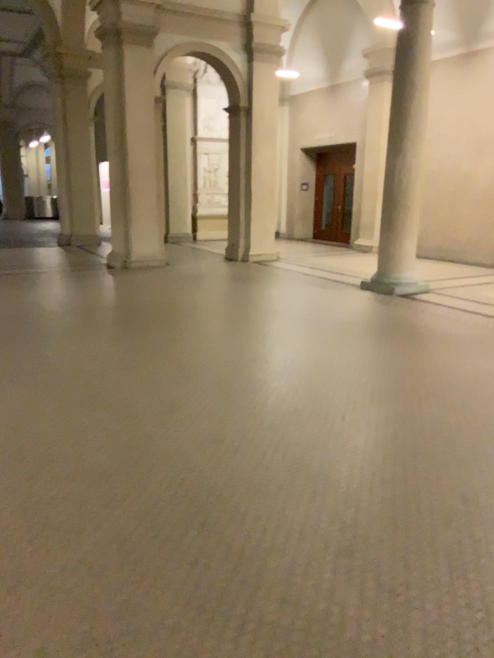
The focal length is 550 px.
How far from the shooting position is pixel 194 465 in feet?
9.92

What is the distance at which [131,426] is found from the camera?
3.49 metres

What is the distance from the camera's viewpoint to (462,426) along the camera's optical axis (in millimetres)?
3561

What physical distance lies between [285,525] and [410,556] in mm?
548

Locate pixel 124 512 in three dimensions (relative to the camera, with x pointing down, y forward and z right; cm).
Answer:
(86, 258, -58)

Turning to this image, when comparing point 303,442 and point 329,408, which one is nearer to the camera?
point 303,442

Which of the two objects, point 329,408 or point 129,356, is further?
point 129,356

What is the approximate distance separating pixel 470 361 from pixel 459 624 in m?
3.30

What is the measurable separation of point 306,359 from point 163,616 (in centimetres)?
312

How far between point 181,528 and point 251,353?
2628 mm

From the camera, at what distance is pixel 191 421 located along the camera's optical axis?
358 cm

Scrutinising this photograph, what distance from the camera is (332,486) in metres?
2.83

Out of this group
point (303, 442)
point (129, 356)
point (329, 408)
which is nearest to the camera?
point (303, 442)

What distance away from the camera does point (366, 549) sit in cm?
235

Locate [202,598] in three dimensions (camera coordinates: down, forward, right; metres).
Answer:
(1.00, 2.05, -0.17)

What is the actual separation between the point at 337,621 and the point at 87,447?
181 centimetres

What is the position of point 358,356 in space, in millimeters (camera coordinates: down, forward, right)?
(252, 4968, 1011)

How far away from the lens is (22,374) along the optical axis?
441 cm

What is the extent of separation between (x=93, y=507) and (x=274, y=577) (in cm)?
97

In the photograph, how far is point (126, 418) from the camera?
360 cm

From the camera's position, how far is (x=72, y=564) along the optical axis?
7.24 feet

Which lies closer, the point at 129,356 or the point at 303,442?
the point at 303,442

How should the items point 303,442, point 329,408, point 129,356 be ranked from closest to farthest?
point 303,442, point 329,408, point 129,356
